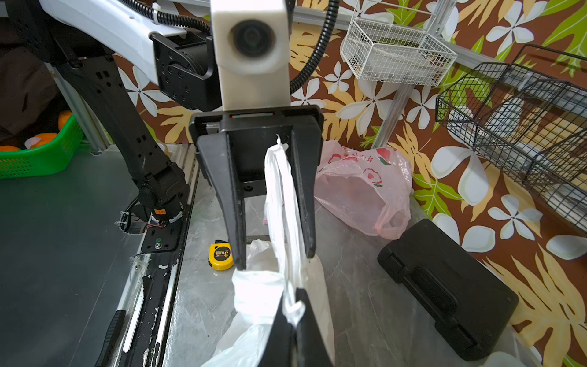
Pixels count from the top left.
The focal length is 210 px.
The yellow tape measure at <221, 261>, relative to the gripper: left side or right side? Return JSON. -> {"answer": "left"}
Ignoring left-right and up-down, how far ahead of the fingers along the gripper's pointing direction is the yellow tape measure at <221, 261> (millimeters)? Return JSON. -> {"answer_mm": 263}
